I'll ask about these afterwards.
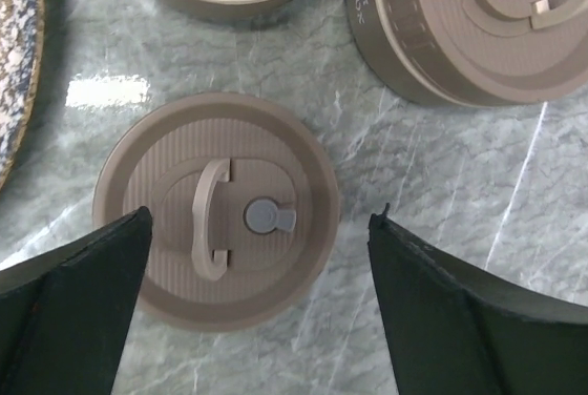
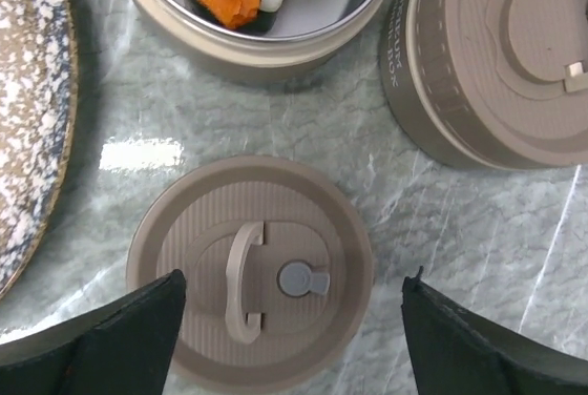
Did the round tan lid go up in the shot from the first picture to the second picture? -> No
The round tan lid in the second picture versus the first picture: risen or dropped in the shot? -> Dropped
